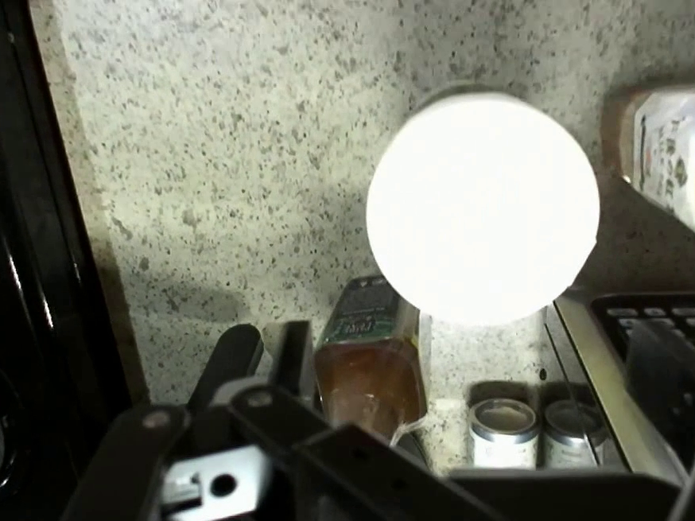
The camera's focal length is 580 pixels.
(1) gripper aperture needed for the white lid at (483, 188), in meters? Round it. Reply in plain English.
Solution: The white lid at (483, 188): about 0.09m.
(2) Which one is farther, camera-wise: the white lid at (483, 188) or the metal can at (505, 426)? Reply in plain English.
Solution: It's the metal can.
